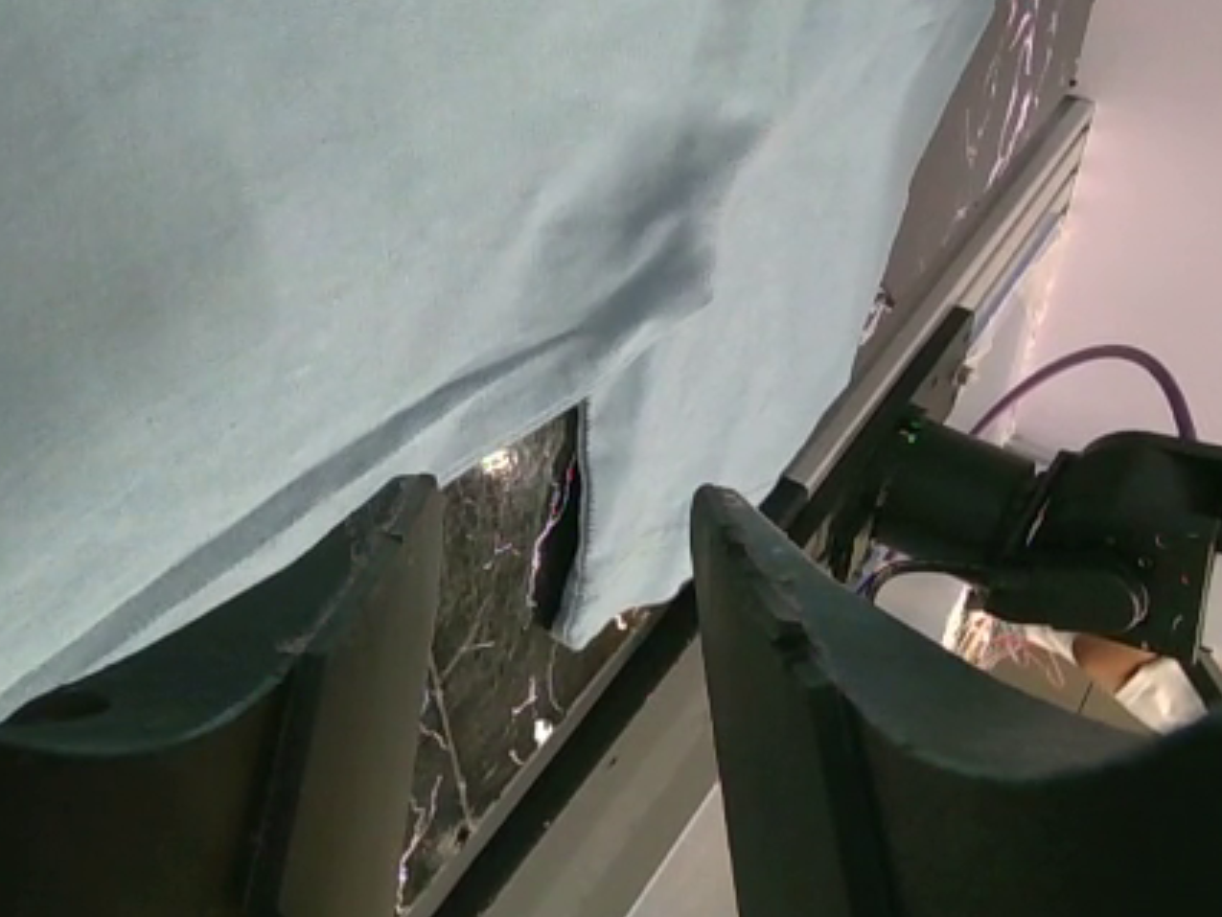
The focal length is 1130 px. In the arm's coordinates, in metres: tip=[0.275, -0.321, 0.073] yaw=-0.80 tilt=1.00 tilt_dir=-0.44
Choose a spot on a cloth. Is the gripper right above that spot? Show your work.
Cloth: pixel (225, 87)
Spot straight below the gripper: (252, 366)
Offset right in the picture ~ 0.003 m
Offset up in the picture ~ 0.045 m
Picture right, in the arm's axes = (cos(yaw), sin(yaw)) = (cos(-0.80), sin(-0.80)) = (0.697, -0.717)
Picture up, in the arm's axes = (-sin(yaw), cos(yaw)) = (0.717, 0.697)
Move = offset right * picture right + offset up * picture up = 0.003 * (0.697, -0.717) + 0.045 * (0.717, 0.697) = (0.034, 0.029) m
Goal = tip + move = (0.275, -0.321) + (0.034, 0.029) = (0.309, -0.292) m
Length of the move = sqrt(0.034**2 + 0.029**2) = 0.045 m
Lined up (within 0.02 m)? 0.045 >= 0.02, so no
